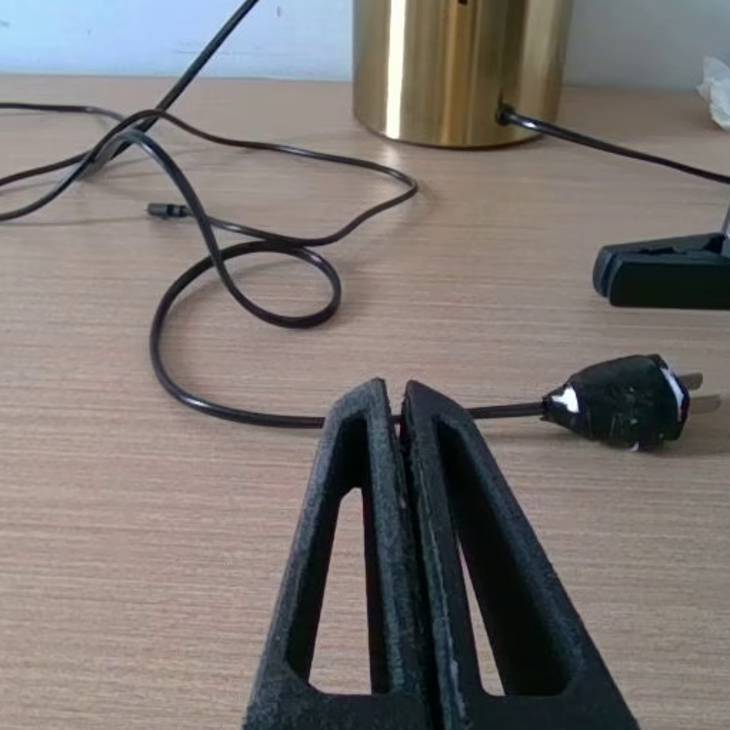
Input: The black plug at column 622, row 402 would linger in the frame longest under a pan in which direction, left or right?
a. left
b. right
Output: b
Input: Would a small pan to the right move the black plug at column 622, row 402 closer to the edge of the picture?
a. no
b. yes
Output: a
